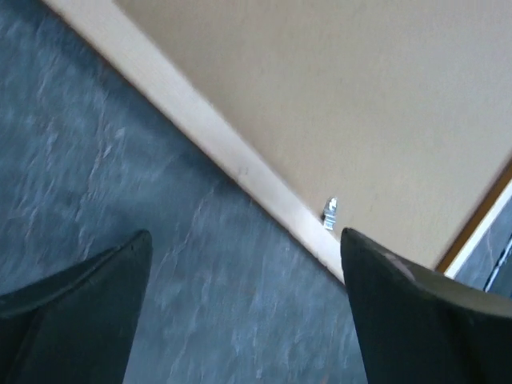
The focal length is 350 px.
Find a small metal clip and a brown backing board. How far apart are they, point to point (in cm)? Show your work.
Small metal clip: pixel (331, 206), depth ≈ 19.1 cm
Brown backing board: pixel (378, 95), depth ≈ 18.6 cm
Gap in the image plane ≈ 6.5 cm
Depth gap = 19.1 - 18.6 = 0.5 cm
Straight-line distance = √(gap in the image plane² + depth gap²) = √(6.5² + 0.5²) = 6.5 cm
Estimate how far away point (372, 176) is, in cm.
20.0
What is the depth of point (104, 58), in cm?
12.9
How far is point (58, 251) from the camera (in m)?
0.14
